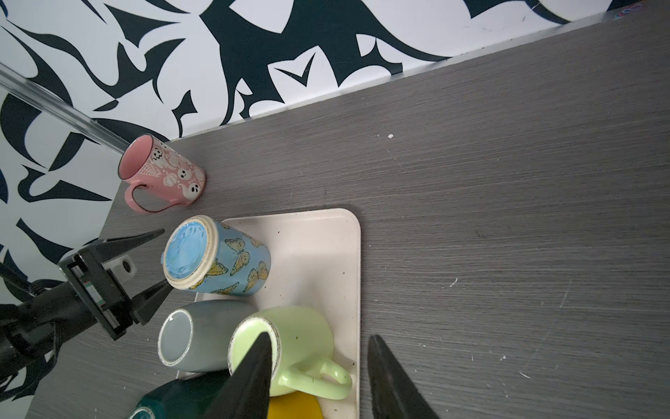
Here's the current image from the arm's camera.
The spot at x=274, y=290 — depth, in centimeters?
34.3cm
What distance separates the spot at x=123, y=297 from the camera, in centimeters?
28.0cm
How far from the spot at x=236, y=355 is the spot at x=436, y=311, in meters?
0.209m
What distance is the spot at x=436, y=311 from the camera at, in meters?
0.257m
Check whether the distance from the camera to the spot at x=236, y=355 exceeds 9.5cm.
yes
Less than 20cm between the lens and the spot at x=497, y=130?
no
